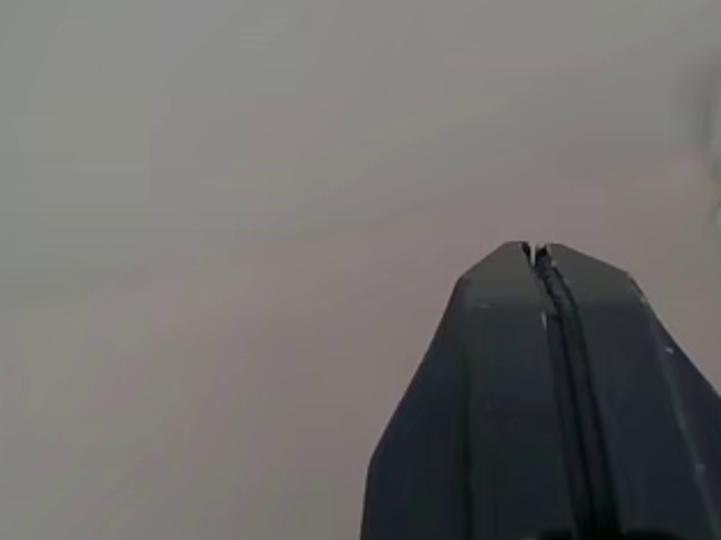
Pixel (696, 384) from pixel (715, 134), distance in cm? Number only. 9.0
is pixel (694, 256) more distant from the lens than pixel (696, 384)
Reply YES or NO. YES
Give me the depth of pixel (522, 270). (Unit: cm) Number only. 8.7
So how far away from us is pixel (715, 134) in this picture in cm? Number only. 14.6
